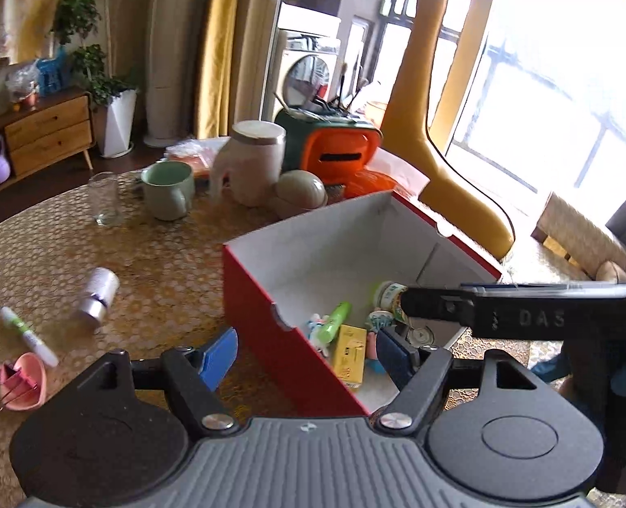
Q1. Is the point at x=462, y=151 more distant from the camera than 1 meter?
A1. Yes

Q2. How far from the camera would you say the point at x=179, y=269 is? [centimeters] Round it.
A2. 39 centimeters

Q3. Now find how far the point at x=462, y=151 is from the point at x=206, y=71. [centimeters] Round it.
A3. 218 centimeters

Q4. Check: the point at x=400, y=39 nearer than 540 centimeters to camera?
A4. Yes

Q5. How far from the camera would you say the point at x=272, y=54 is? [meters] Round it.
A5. 1.49 meters

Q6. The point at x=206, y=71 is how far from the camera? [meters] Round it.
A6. 1.34 meters

